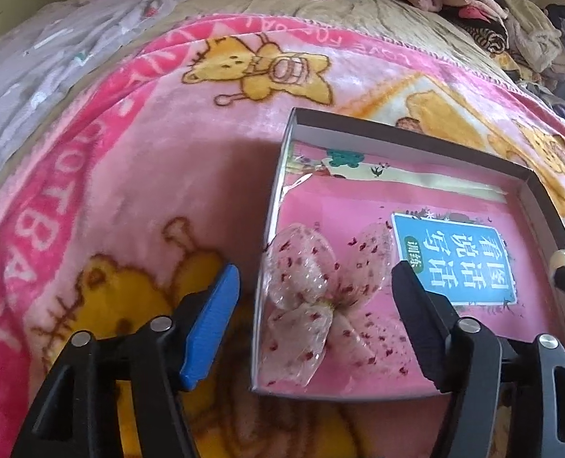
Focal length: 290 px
Question: Which sits closer to the camera, the pink blanket at (77, 188) or the surface at (349, 146), in this frame?
A) the pink blanket at (77, 188)
B) the surface at (349, 146)
Answer: A)

Question: distance from camera to the shallow grey box at (542, 198)?
A) 5.5 inches
B) 16.1 inches
C) 9.4 inches
D) 3.2 inches
Answer: C)

Question: The surface at (539, 157) or the surface at (385, 32): which one is farther away from the camera?
A) the surface at (385, 32)
B) the surface at (539, 157)
Answer: A)

Question: At what distance from the camera does the surface at (470, 264) appear?
A) 19.4 inches
B) 12.6 inches
C) 8.2 inches
Answer: C)

Question: Determine whether the surface at (68, 129) is positioned farther from the camera than the surface at (549, 325).
A) No
B) Yes
Answer: B)

